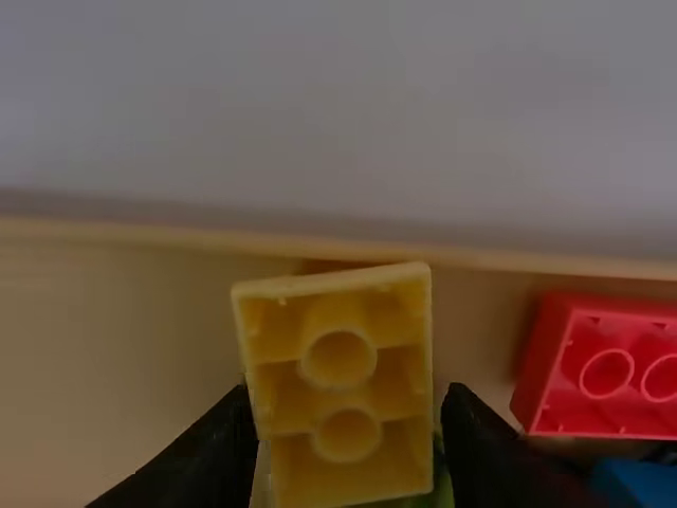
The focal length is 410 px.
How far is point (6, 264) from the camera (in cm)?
8.1
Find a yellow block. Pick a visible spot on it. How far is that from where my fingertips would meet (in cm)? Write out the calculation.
Where the fingertips would meet: at (349, 408), depth ≈ 9.5 cm
Yellow block: at (341, 318), depth ≈ 7.5 cm
Ahead = object depth - fingertip depth = 7.5 - 9.5 = -2.0 cm
Right of the fingertips ≈ -0.2 cm
Down from the fingertips ≈ -2.4 cm
Straight-line distance = √(ahead² + right² + down²) = √((-2.0)² + (-0.2)² + (-2.4)²) = 3.1 cm
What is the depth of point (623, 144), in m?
0.089
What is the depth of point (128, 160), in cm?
7.8
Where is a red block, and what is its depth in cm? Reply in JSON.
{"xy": [608, 372], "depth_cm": 9.2}
